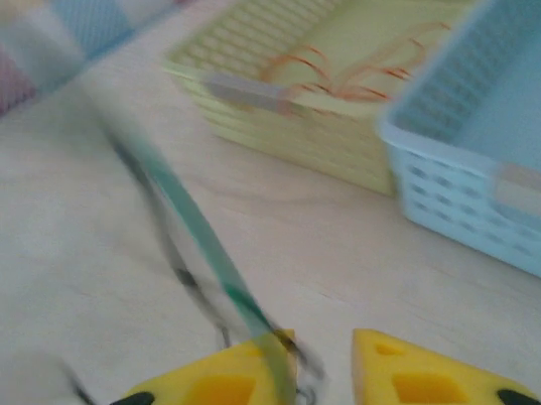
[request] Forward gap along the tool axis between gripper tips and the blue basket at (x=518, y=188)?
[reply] Around 7.6 cm.
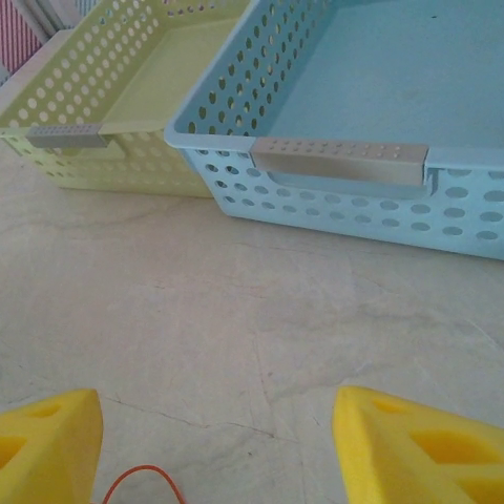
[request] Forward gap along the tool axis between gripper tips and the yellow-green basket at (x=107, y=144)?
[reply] Around 22.7 cm.
